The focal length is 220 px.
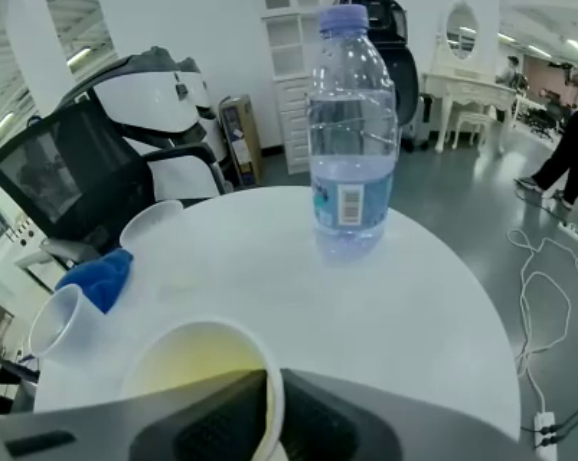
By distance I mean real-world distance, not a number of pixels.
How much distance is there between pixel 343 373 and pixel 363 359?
0.019 meters

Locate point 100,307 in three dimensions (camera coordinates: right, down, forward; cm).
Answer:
(-21.7, 8.2, 18.6)

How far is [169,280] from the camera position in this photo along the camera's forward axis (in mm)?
222

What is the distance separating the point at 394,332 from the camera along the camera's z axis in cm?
14.9

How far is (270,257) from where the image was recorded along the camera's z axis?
0.227 meters

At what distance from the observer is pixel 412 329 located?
14.8 cm

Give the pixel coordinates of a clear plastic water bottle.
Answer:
(349, 140)

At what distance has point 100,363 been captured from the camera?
0.146 m

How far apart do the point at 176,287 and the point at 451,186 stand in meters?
1.969

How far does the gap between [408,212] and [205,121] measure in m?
1.526

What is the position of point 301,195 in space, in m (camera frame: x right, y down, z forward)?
(0.019, -0.050, 0.310)

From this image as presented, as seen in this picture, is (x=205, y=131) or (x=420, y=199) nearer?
(x=205, y=131)

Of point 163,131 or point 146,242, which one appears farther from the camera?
point 163,131

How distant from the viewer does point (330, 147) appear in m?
0.147

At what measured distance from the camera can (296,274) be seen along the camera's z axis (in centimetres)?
20.4

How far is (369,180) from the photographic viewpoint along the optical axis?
6.07 inches

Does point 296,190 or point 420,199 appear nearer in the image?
point 296,190

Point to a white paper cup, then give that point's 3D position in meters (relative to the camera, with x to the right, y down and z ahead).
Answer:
[189,365], at (-0.058, 0.077, 0.103)

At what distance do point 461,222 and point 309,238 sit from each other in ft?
4.818
